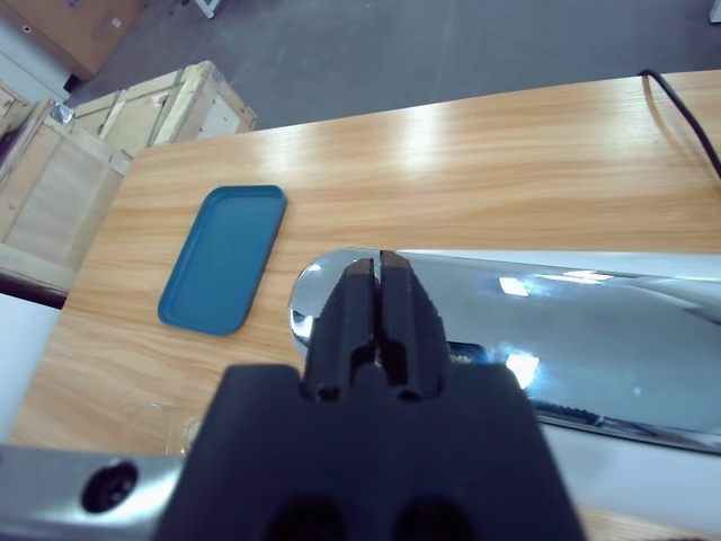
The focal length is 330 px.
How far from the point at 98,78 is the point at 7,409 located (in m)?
4.186

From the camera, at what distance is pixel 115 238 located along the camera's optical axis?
25.98 inches

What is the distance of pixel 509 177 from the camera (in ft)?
1.280

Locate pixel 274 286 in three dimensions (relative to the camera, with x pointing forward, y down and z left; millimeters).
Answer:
(467, 0, 134)

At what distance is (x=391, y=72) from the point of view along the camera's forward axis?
1.676m

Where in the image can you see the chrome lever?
(563, 339)

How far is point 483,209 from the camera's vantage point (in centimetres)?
38.8

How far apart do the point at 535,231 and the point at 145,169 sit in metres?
0.771

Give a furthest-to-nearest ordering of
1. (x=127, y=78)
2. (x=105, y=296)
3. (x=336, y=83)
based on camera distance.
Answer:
(x=127, y=78) > (x=336, y=83) > (x=105, y=296)

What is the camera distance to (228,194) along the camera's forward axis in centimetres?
57.6

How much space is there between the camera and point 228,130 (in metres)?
1.213

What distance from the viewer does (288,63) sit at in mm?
2062

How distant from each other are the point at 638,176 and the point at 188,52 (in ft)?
11.312

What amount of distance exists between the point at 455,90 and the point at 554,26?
1.585 feet

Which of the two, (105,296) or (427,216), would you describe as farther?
(105,296)

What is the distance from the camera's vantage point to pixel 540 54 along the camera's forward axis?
137.3 centimetres

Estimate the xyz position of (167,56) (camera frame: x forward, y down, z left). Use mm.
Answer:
(2829, -1975, 1740)

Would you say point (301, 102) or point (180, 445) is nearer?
point (180, 445)
